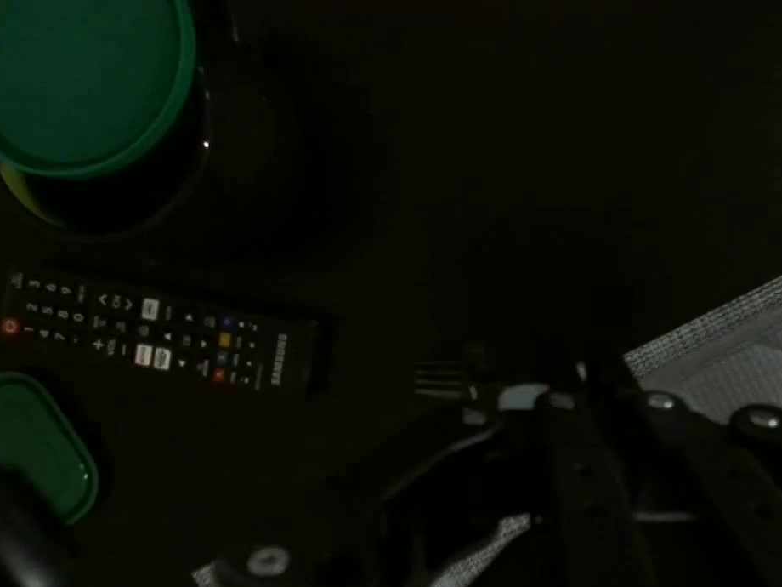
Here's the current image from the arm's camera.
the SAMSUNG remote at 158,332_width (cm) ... 4.0
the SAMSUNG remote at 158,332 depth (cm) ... 31.3
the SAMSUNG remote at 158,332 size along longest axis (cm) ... 16.5
